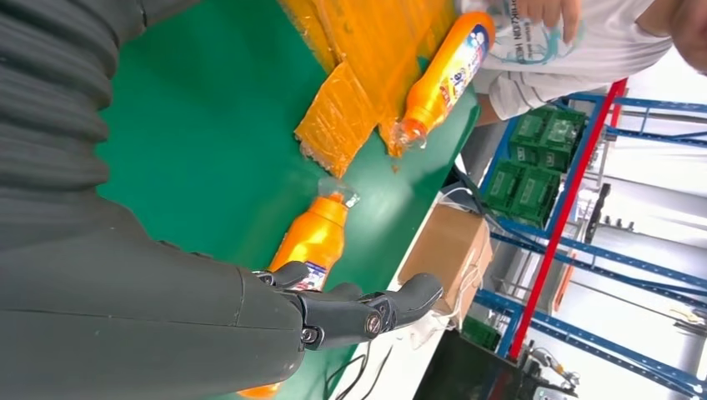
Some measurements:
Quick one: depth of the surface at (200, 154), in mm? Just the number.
349
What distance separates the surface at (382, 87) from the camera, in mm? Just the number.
526
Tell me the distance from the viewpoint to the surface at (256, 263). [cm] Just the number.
44.5
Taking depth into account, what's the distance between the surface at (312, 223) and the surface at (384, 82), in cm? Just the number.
24.2
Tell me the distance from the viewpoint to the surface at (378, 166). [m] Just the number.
0.588
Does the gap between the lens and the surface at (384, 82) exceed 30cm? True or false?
true
